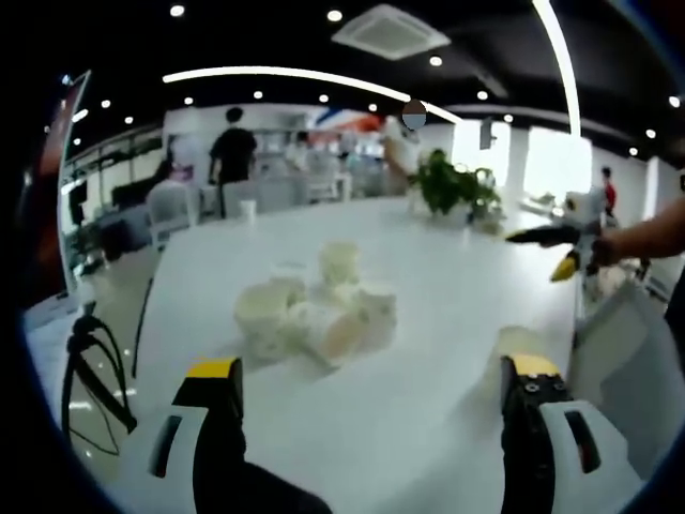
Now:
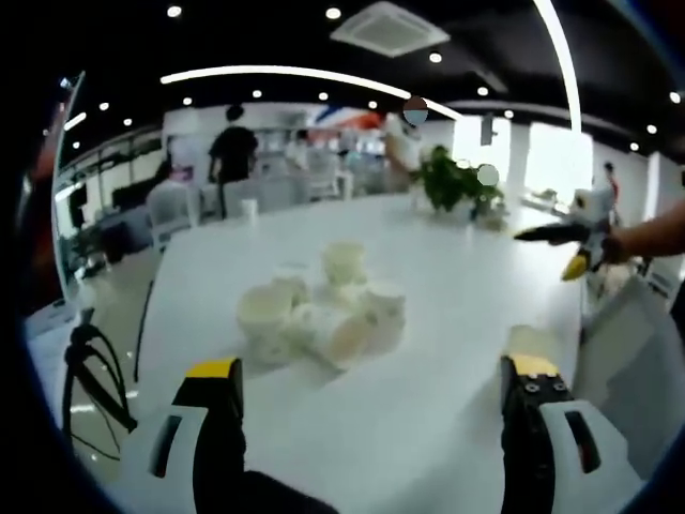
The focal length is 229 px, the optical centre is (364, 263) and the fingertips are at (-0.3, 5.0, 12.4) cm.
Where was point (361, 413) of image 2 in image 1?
[353, 409]
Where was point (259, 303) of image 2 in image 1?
[256, 301]
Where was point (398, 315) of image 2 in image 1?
[390, 313]
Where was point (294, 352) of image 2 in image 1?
[290, 349]
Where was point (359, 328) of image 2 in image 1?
[352, 325]
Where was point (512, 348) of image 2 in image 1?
[502, 346]
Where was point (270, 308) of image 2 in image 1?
[267, 306]
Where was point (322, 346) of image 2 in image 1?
[317, 343]
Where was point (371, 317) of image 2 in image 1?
[363, 315]
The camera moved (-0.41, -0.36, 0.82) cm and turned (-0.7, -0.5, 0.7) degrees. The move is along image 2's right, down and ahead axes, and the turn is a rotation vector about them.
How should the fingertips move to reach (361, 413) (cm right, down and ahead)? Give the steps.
Same point in image 1: (353, 409)
Lens distortion: too large to triangulate
Depth ≈ 20.2 cm
Right of the camera ≈ -0.3 cm
Down from the camera ≈ 15.8 cm
From the fingertips = (right, down, depth) - fingertips = (-0.3, 15.8, 20.2) - (-0.3, 5.0, 12.4) = (0.0, 10.8, 7.8) cm
Is that point where the fingertips would close? no
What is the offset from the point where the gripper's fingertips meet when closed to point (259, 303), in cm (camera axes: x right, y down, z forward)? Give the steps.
Same point in image 1: (256, 301)
Lens distortion: small
Without the rotation = (256, 301) rotated by (0.7, 0.5, -0.7) degrees = (259, 299)
Shift in y = 299 - 303 = -4 px, too small to triangulate
Depth ≈ 23.9 cm
Right of the camera ≈ -12.0 cm
Down from the camera ≈ 4.6 cm
From the fingertips = (right, down, depth) - fingertips = (-12.0, 4.6, 23.9) - (-0.3, 5.0, 12.4) = (-11.7, -0.4, 11.5) cm
Is that point where the fingertips would close? no
